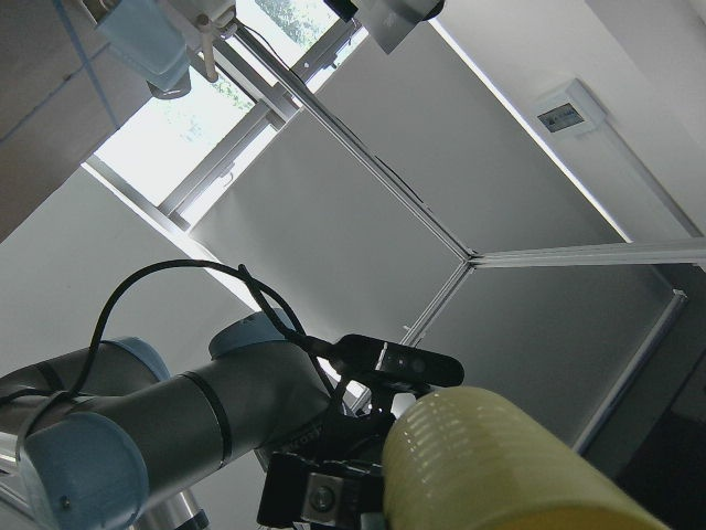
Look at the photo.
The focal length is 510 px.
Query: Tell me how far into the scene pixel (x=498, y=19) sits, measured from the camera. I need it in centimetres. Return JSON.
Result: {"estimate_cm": 241.9}
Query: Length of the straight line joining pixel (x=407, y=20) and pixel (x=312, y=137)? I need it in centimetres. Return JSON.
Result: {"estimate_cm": 154.5}
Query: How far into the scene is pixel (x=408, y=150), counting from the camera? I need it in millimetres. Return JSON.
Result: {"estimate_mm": 2758}
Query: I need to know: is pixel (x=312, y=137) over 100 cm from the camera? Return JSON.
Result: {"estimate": true}
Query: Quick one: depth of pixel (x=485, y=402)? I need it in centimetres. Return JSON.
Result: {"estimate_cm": 16.1}
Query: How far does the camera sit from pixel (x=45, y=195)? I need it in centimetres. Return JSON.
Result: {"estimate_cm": 114.4}
